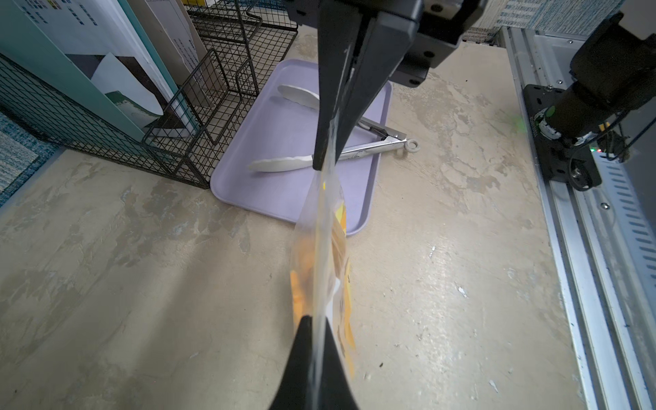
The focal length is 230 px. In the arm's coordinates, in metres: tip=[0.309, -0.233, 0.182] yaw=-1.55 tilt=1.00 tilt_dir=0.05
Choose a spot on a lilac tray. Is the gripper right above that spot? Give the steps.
Lilac tray: at (276, 131)
Spot straight below the gripper: (325, 338)
Offset right in the image ≈ -0.072 m
Offset up in the image ≈ 0.269 m
Image right, in the arm's axes = (cos(yaw), sin(yaw)) = (cos(-1.55), sin(-1.55)) = (0.021, -1.000)
Image up, in the arm's axes = (-sin(yaw), cos(yaw)) = (1.000, 0.021)
Move = offset right × image right + offset up × image up = -0.072 × (0.021, -1.000) + 0.269 × (1.000, 0.021) = (0.267, 0.078) m
New position = tip + move = (0.309, -0.233) + (0.267, 0.078) = (0.576, -0.155) m
Length of the move = √(0.267² + 0.078²) = 0.278 m
Lined up (within 0.02 m)? 0.278 ≥ 0.02, so no
